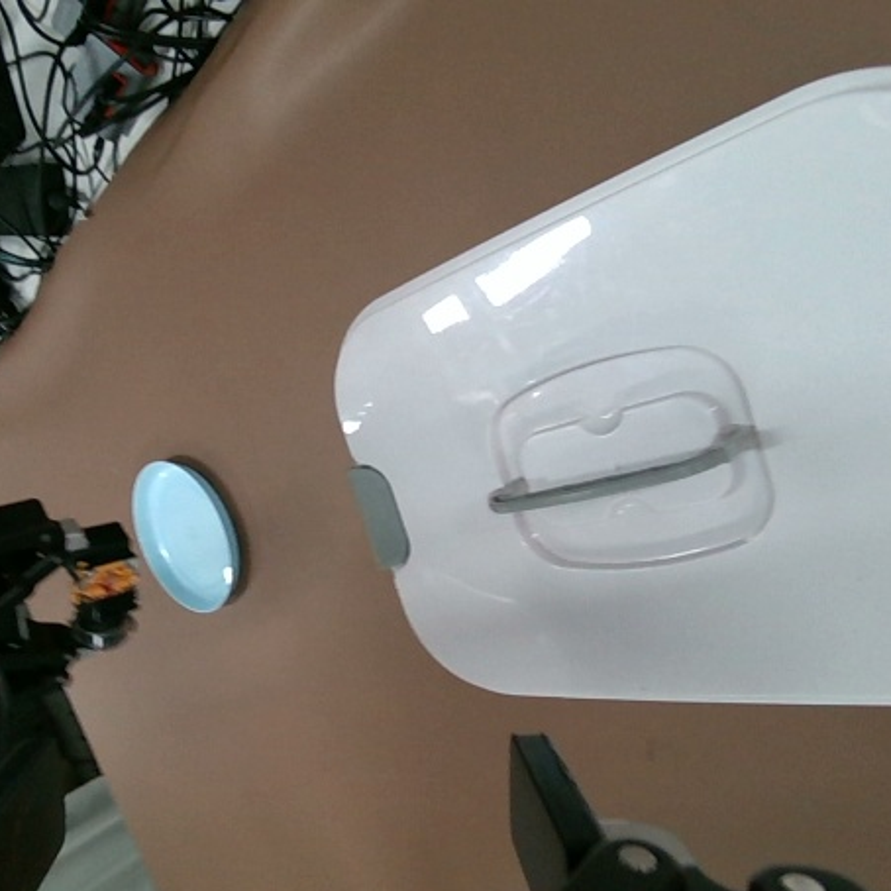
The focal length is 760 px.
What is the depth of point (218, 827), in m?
1.05
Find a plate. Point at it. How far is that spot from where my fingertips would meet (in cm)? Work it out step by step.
Where the fingertips would meet: pixel (286, 750), depth ≈ 16.4 cm
Plate: pixel (185, 530), depth ≈ 89.5 cm
Forward = object depth - fingertip depth = 89.5 - 16.4 = 73.1 cm
Right of the fingertips ≈ -16.6 cm
Down from the fingertips ≈ 0.7 cm
Straight-line distance = sqrt(forward^2 + right^2 + down^2) = sqrt(73.1^2 + (-16.6)^2 + 0.7^2) = 75.0 cm
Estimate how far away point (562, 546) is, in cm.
38.3
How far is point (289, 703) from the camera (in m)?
0.85
